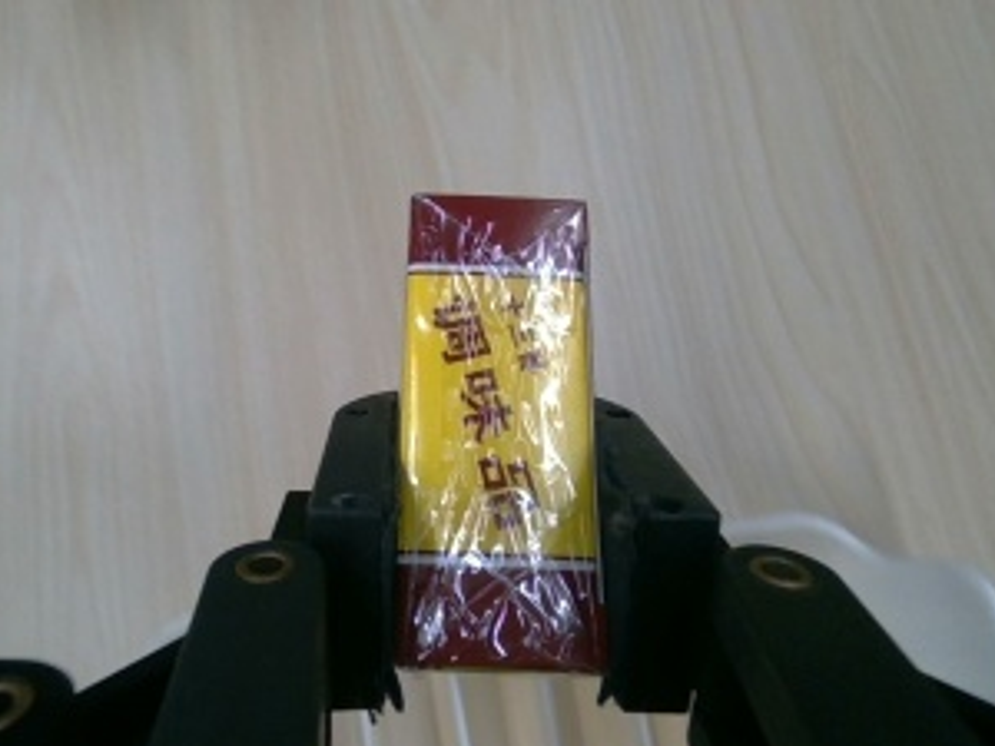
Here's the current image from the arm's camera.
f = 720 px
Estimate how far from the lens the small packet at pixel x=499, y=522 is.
Roughly 3.4 inches

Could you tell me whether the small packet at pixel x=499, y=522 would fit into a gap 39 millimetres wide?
Yes

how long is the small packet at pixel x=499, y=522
Roughly 2.3 inches

